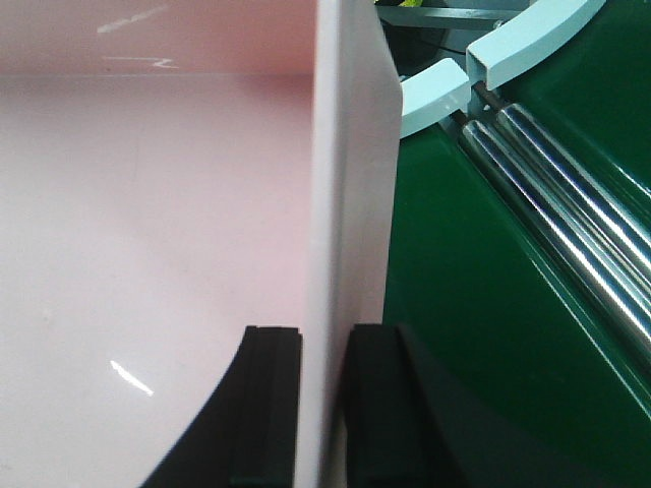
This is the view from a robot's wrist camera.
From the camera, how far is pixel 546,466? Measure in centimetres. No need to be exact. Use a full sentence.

Measured from the camera, pixel 546,466 is 6 centimetres away.

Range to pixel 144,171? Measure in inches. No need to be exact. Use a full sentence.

In this image, the depth of pixel 144,171 is roughly 9 inches.

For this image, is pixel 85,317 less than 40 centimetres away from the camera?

Yes

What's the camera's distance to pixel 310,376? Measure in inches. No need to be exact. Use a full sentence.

From the lens, pixel 310,376 is about 3 inches away.

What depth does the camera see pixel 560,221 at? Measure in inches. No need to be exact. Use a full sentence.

Looking through the camera, pixel 560,221 is about 17 inches away.

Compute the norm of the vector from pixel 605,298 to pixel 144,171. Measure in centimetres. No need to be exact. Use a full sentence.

The estimated distance from pixel 144,171 to pixel 605,298 is 35 centimetres.

